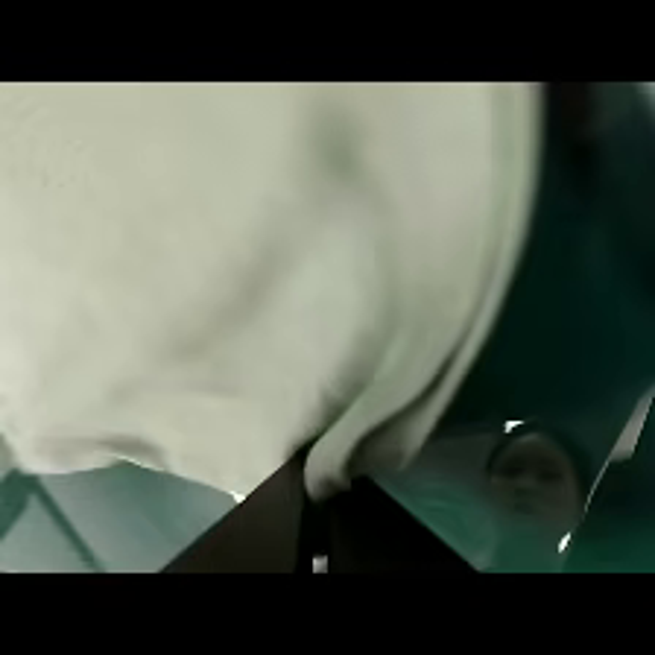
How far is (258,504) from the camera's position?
13.1 centimetres

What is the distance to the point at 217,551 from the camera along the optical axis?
0.112m

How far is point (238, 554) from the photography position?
0.361 ft
